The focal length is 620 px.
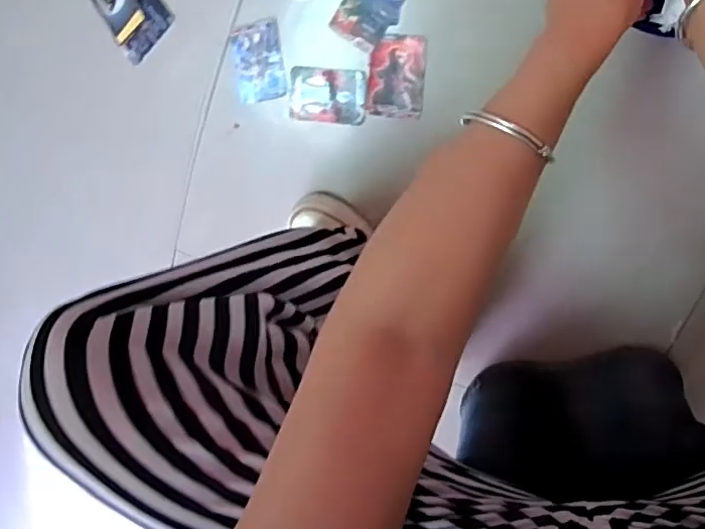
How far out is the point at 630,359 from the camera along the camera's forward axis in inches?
24.76

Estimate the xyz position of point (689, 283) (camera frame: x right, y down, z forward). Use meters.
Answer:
(0.361, 0.031, 0.604)

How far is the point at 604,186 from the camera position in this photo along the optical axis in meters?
0.578

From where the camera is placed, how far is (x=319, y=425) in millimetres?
265

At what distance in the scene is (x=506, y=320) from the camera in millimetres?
655

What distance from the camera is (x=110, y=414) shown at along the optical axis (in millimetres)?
331

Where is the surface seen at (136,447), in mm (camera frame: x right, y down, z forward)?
(-127, 106, 329)

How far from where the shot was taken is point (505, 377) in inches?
26.09

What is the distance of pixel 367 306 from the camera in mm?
297

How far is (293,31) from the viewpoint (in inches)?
24.55

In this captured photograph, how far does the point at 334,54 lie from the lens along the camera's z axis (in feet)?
2.022
